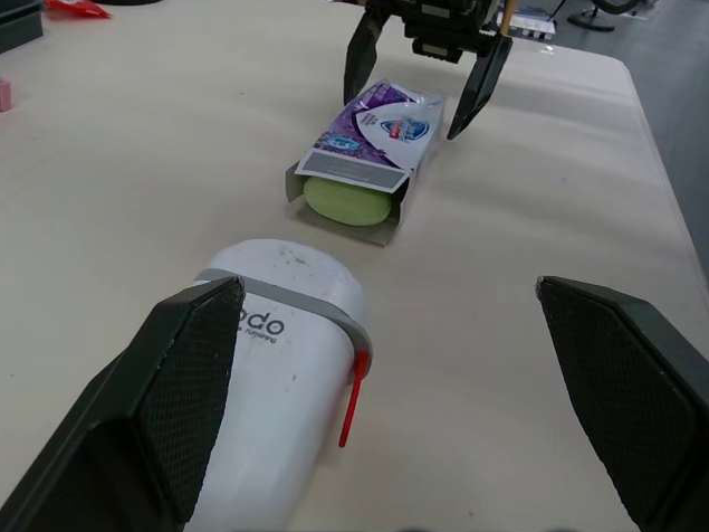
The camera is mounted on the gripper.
Prompt: Seen from the camera, which is farther off, the spot at pixel column 217, row 306 or the green soap bar at column 346, row 203?
Response: It would be the green soap bar at column 346, row 203.

Prompt: What's the camera depth reading for the spot at pixel column 424, row 112?
Response: Depth: 11.7 in.

Prompt: Guess how far the spot at pixel column 281, row 191 is from the lens.
Response: It's about 10.7 in away.

Prompt: Is the spot at pixel column 628, row 430 nearer to the camera than the spot at pixel column 325, row 467, or the other way round?
Response: Closer: the spot at pixel column 628, row 430

Prompt: The spot at pixel column 335, row 465 or the spot at pixel column 227, row 286, farther from camera?
Response: The spot at pixel column 335, row 465 is the farther one.

